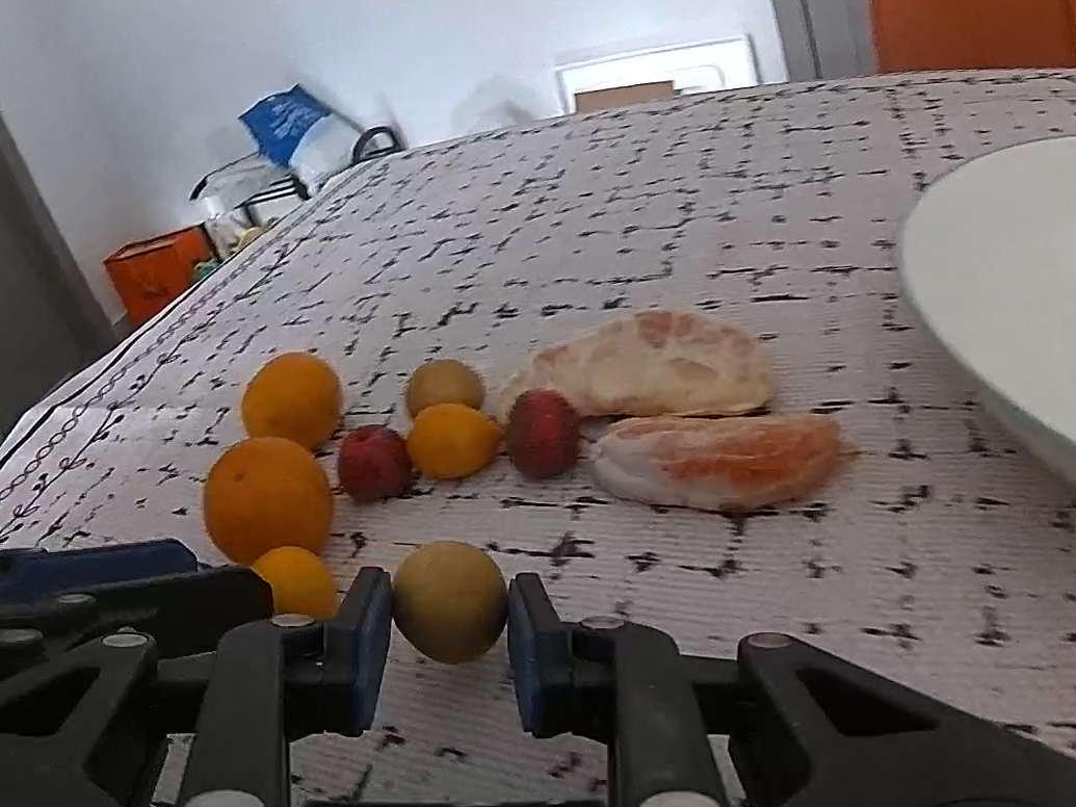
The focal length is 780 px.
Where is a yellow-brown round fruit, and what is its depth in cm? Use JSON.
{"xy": [446, 590], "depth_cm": 12.7}
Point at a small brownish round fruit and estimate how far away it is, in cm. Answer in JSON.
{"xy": [545, 431], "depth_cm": 22.0}
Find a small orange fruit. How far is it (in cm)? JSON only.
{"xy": [267, 496], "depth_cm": 21.7}
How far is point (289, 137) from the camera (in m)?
1.882
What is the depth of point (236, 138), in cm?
220.0
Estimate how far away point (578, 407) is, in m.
0.239
